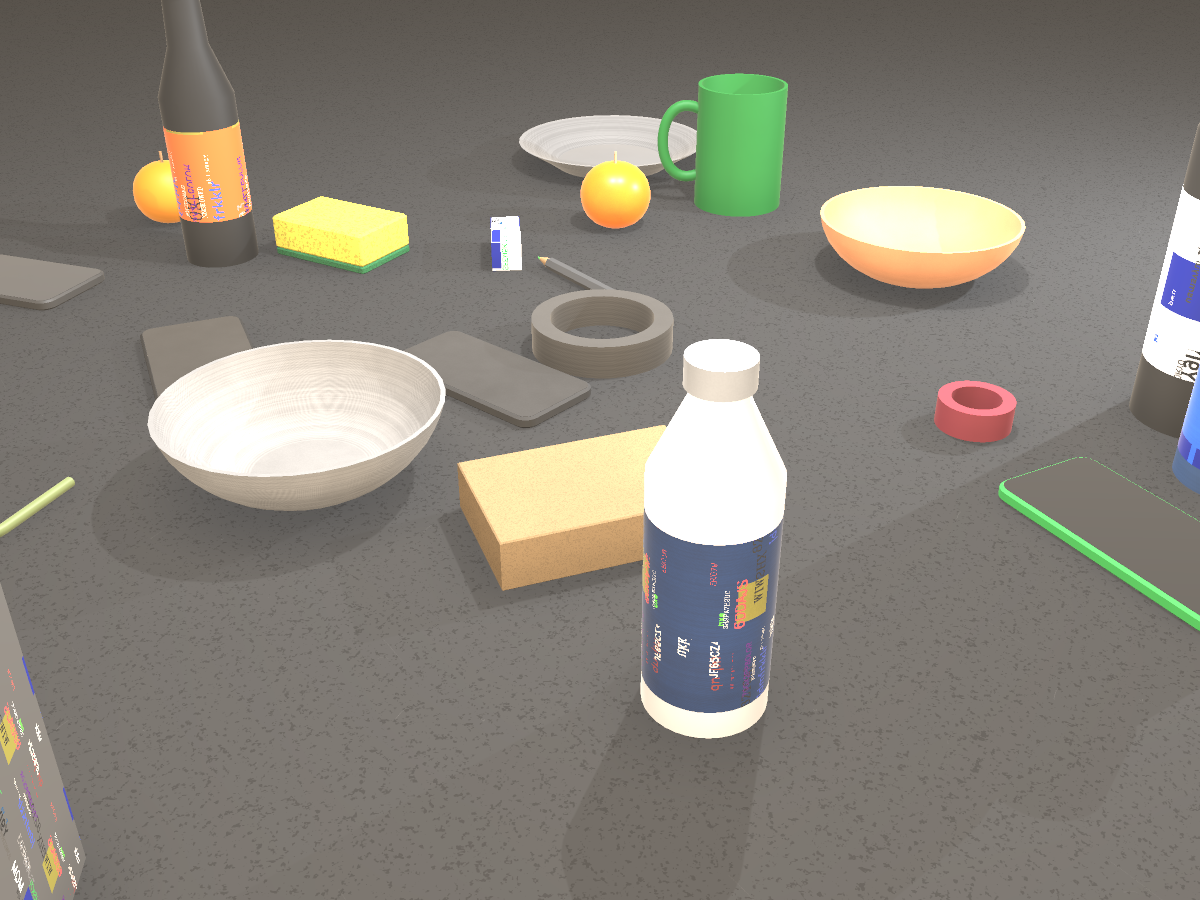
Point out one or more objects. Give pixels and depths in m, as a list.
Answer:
- bowl [298, 422]: 0.771 m
- pencil [572, 274]: 0.989 m

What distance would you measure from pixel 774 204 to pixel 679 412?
70.7cm

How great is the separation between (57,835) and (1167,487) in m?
0.61

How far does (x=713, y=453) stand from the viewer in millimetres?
475

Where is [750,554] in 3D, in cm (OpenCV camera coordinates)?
(6.1, 4.2, 49.1)

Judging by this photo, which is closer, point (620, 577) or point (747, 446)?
point (747, 446)

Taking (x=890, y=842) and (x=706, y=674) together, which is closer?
(x=890, y=842)

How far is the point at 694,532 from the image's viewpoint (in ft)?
1.59

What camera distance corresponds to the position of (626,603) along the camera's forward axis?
2.042 feet

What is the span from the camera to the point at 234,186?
1.00 m

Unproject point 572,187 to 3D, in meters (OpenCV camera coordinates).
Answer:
(-0.028, -0.263, 1.210)

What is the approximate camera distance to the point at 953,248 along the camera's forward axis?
1.04 metres

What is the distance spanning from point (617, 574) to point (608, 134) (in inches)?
31.80

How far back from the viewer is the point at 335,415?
0.78 metres

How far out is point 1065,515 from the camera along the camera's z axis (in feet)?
2.22

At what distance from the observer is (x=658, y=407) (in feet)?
2.65

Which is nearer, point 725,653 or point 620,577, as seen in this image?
point 725,653

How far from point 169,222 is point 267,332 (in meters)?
0.28
